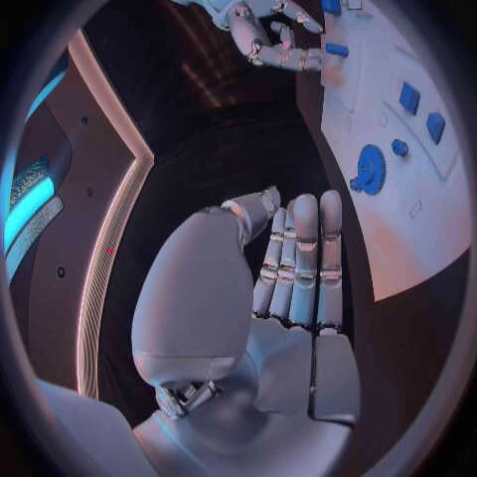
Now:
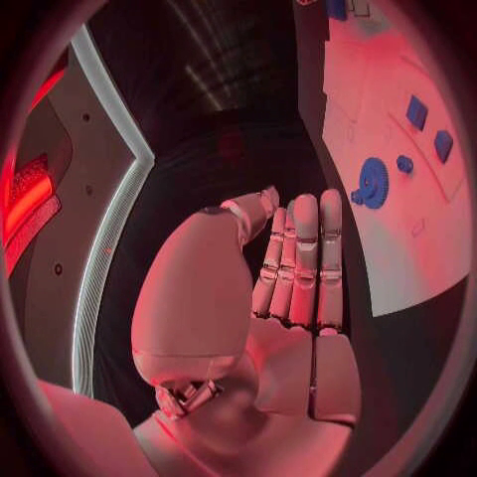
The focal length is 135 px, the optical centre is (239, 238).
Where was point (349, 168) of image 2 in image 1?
[347, 157]
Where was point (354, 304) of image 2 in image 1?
[356, 292]
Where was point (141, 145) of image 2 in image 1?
[141, 145]
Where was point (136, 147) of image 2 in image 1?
[136, 147]
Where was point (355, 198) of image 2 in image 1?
[354, 185]
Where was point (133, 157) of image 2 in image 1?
[133, 157]
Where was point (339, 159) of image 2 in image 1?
[338, 150]
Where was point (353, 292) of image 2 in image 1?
[355, 280]
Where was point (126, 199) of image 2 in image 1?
[127, 200]
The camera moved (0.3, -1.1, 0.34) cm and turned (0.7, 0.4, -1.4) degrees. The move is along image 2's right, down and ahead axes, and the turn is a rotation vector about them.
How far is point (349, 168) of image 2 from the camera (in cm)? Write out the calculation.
Same point in image 1: (347, 157)
Lens distortion: too large to triangulate
Depth by eye ≈ 20.2 cm
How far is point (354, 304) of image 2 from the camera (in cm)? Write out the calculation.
Same point in image 1: (356, 292)
Lens distortion: too large to triangulate
Depth by eye ≈ 20.8 cm
